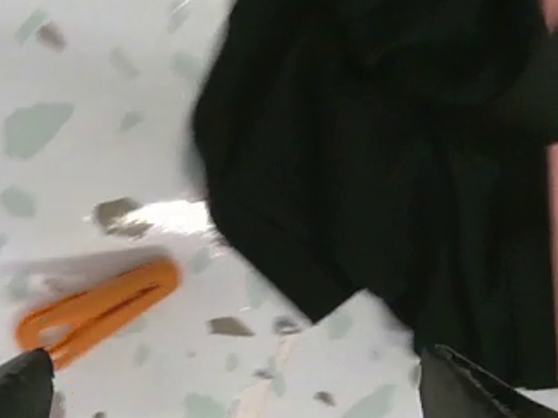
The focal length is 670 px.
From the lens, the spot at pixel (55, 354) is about 8.8 inches away.
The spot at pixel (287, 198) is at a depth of 9.5 inches.
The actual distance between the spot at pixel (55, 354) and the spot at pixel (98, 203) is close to 2.1 inches.
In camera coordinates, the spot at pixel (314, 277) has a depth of 10.0 inches.
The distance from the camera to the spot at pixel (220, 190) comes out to 9.2 inches.
